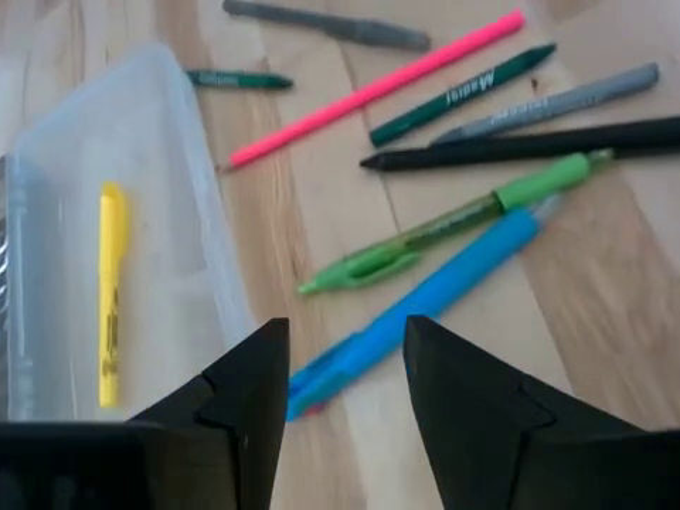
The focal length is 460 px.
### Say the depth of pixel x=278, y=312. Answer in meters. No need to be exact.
Depth: 0.22 m.

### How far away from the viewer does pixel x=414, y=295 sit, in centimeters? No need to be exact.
19 cm or so.

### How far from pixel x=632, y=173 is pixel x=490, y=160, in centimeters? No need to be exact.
Estimated: 5 cm.

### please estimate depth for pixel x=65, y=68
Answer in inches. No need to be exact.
That's 14 in.

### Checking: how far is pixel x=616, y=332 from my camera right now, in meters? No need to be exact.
The depth is 0.17 m.

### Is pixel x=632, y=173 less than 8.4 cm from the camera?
no

